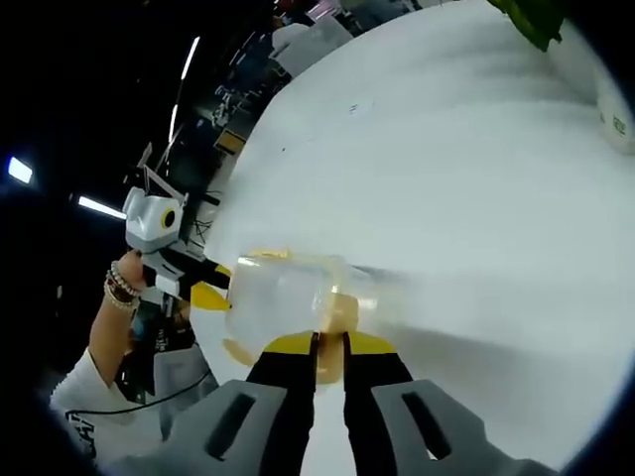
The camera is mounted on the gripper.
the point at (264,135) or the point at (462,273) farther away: The point at (264,135)
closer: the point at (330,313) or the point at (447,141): The point at (330,313)
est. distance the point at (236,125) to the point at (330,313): 560.7 cm
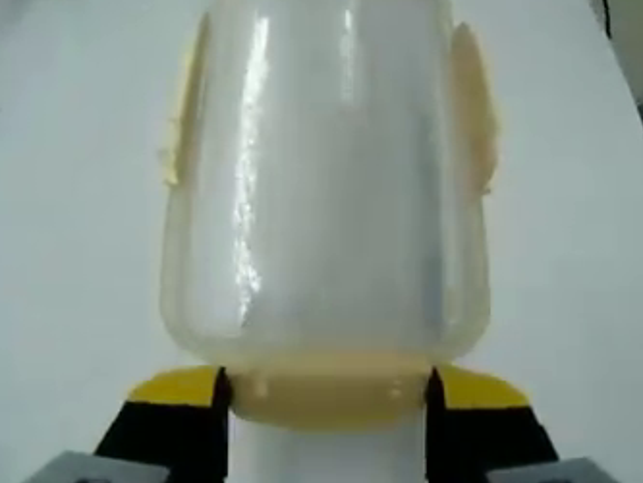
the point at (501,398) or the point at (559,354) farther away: The point at (559,354)
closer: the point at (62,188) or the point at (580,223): The point at (580,223)
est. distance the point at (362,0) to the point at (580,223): 19.3 cm
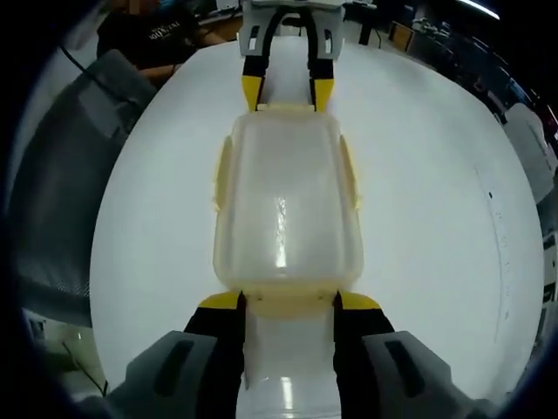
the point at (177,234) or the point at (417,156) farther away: The point at (417,156)
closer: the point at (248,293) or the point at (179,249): The point at (248,293)
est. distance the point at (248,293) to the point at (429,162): 24.4 cm
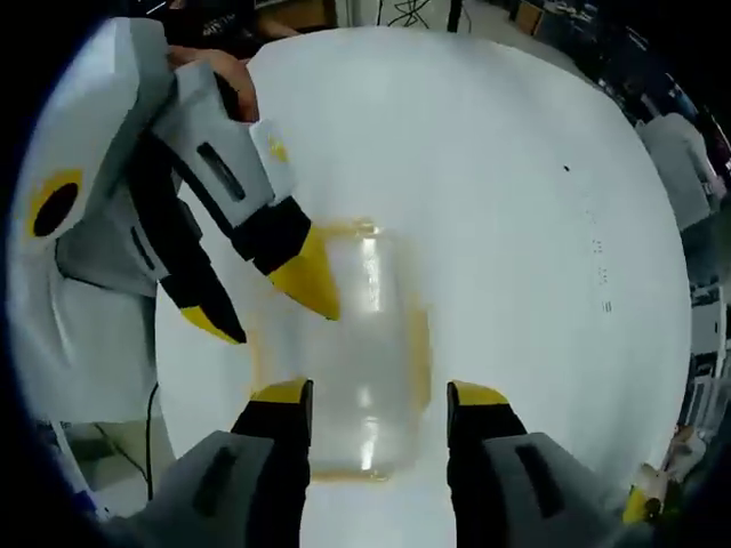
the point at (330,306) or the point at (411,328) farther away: The point at (411,328)
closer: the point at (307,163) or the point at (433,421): The point at (433,421)
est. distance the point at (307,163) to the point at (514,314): 28.3 cm
